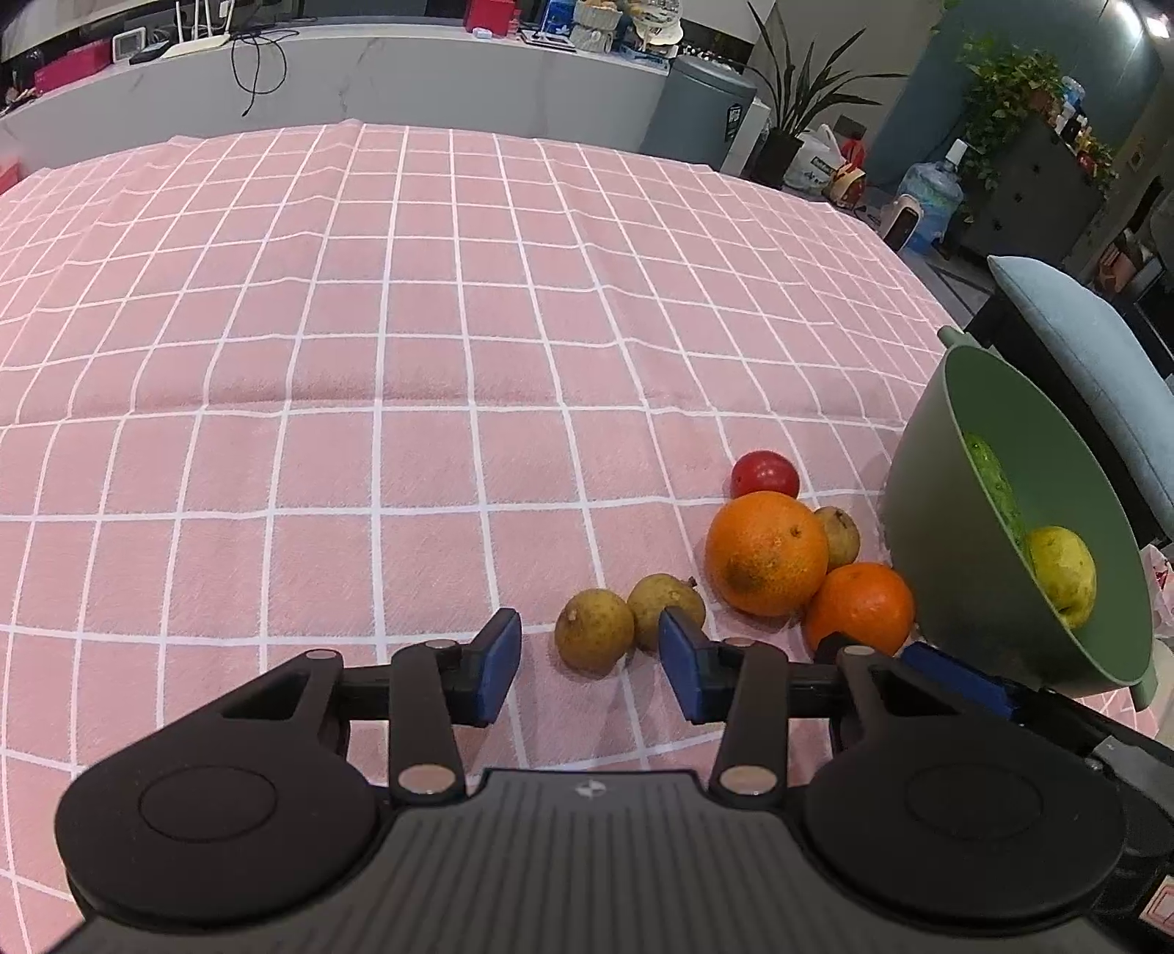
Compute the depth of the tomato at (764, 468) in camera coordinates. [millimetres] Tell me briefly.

Seen from the camera, the tomato at (764, 468) lies at a depth of 223 millimetres.

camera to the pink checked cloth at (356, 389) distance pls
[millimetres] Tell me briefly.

Measured from the camera, the pink checked cloth at (356, 389) is 216 millimetres away.

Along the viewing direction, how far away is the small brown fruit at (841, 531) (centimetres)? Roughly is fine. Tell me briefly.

The depth of the small brown fruit at (841, 531) is 21 centimetres.

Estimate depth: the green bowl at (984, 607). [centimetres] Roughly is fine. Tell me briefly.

In camera coordinates, the green bowl at (984, 607) has a depth of 17 centimetres.

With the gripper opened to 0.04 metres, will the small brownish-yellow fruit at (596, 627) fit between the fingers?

yes

